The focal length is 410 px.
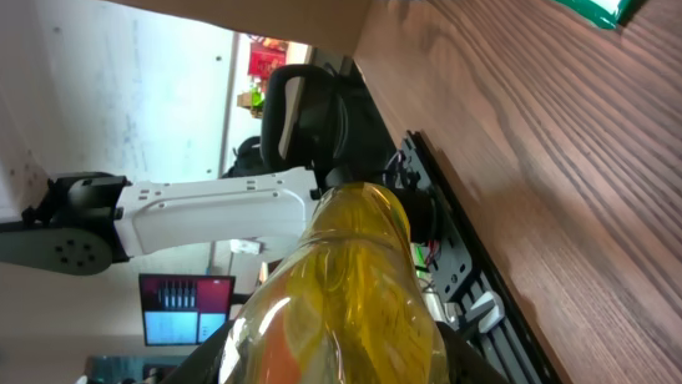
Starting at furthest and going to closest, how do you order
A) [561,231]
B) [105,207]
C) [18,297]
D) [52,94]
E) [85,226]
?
[18,297] > [52,94] > [105,207] > [85,226] > [561,231]

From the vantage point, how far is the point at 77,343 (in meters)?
3.415

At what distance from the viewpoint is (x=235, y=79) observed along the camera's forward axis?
267.7 centimetres

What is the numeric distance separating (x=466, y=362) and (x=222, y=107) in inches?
115.60

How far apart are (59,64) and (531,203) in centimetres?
303.0

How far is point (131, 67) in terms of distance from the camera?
8.488 feet

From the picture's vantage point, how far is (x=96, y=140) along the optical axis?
2.901 meters

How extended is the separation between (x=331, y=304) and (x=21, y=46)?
3199 mm

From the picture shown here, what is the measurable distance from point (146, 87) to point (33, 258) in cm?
265.6

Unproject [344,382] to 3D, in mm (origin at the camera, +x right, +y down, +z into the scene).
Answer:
(1, 30, 64)

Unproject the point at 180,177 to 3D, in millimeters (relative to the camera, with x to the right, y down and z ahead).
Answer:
(-1268, -112, 3174)

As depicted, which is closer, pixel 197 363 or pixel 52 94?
pixel 197 363

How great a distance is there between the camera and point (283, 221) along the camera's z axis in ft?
1.302

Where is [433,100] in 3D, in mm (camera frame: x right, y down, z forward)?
(124, -123, 546)

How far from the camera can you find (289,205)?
39.1 cm

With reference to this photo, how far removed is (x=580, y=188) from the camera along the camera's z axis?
1.030ft

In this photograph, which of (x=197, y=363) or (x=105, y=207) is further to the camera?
(x=105, y=207)

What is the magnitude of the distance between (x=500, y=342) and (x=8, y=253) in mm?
442

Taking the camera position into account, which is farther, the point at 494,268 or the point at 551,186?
the point at 494,268

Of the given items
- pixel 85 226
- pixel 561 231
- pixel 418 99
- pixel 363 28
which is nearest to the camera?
pixel 561 231

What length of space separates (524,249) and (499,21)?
0.788ft

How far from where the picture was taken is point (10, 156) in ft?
1.073

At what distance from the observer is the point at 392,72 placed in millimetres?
689
